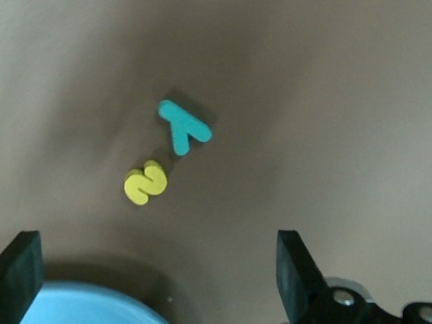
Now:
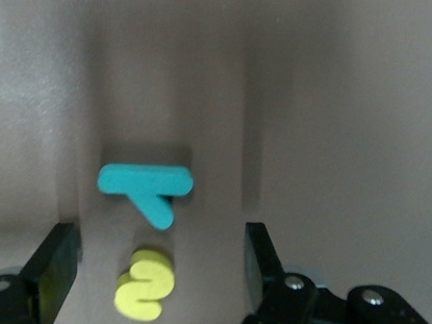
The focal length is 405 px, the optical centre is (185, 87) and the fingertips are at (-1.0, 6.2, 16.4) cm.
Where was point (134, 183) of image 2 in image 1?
[178, 119]
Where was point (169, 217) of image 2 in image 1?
[185, 149]
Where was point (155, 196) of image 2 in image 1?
[185, 133]
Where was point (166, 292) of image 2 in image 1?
[157, 192]
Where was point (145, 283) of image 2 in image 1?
[148, 181]
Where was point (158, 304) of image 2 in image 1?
[147, 197]
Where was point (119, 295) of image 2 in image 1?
[129, 180]
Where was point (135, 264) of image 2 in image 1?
[149, 167]
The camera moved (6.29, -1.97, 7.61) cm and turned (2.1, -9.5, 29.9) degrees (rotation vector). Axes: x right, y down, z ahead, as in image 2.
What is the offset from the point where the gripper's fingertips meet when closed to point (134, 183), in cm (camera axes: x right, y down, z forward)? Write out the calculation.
Match in image 1: (178, 119)
Lens distortion: small
Without the rotation = (178, 119) rotated by (-2.1, 9.5, -29.9) degrees = (264, 116)
Shift in x = 264 - 134 = 130 px
Pixels from centre = 264 - 185 = 79 px
Depth = (focal length * move right - pixels from centre * move ahead) / shift = (405 * 6.29 - 79 * 7.61) / 130 = (2547.45 - 601.19) / 130 = 1946.26 / 130 = 15.0 cm
Right of the camera = (x - centre x) * depth / focal length = (134 - 185) * 15.0 / 405 = -1.9 cm
Down from the camera = (y - centre y) * depth / focal length = (183 - 87) * 15.0 / 405 = 3.6 cm
Offset = (right, down, depth) - fingertips = (-1.9, 3.6, 15.0) - (-1.0, 6.2, 16.4) = (-0.9, -2.6, -1.4) cm
Would the fingertips close on that exact spot? no
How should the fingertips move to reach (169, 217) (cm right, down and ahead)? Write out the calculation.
Match in image 1: (185, 149)
Lens distortion: small
Without the rotation = (185, 149) rotated by (-2.1, 9.5, -29.9) degrees = (286, 139)
Shift in x = 286 - 169 = 117 px
Pixels from centre = 286 - 185 = 101 px
Depth = (focal length * move right - pixels from centre * move ahead) / shift = (405 * 6.29 - 101 * 7.61) / 117 = (2547.45 - 768.61) / 117 = 1778.84 / 117 = 15.2 cm
Right of the camera = (x - centre x) * depth / focal length = (169 - 185) * 15.2 / 405 = -0.6 cm
Down from the camera = (y - centre y) * depth / focal length = (217 - 87) * 15.2 / 405 = 4.9 cm
Offset = (right, down, depth) - fingertips = (-0.6, 4.9, 15.2) - (-1.0, 6.2, 16.4) = (0.4, -1.3, -1.2) cm
Would the fingertips close on that exact spot? maybe
